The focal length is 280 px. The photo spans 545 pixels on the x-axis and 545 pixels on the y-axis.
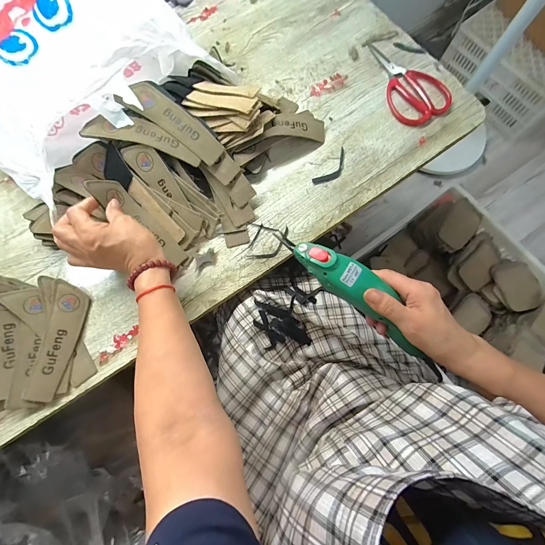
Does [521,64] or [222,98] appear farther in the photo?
[521,64]

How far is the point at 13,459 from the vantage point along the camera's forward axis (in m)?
0.604

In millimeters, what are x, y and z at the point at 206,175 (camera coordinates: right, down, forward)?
(-97, -144, 414)

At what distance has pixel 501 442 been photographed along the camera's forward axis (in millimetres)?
204

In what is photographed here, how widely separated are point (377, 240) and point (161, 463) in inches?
27.75

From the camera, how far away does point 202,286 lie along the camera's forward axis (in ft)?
1.337

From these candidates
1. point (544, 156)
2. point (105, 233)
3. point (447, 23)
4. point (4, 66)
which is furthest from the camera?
point (447, 23)

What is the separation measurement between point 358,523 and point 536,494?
11.7 cm

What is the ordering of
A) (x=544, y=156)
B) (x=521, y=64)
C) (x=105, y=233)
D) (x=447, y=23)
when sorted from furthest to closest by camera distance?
1. (x=447, y=23)
2. (x=544, y=156)
3. (x=521, y=64)
4. (x=105, y=233)

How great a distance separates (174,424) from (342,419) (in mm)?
208

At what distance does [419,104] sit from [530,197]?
33.45 inches

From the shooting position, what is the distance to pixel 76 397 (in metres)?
0.374

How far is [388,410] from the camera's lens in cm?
28.0

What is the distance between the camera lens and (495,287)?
0.760m

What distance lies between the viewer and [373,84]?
0.498m

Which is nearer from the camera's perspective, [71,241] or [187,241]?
[71,241]

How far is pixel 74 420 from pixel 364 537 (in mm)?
730

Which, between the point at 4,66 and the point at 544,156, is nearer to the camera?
the point at 4,66

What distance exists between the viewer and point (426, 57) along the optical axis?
0.506 m

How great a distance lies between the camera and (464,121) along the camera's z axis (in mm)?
464

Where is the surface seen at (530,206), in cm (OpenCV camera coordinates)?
(92.1, -23.6, 100.4)

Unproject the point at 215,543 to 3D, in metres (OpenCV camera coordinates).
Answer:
(-0.035, 0.166, 0.172)

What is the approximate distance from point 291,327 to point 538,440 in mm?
275
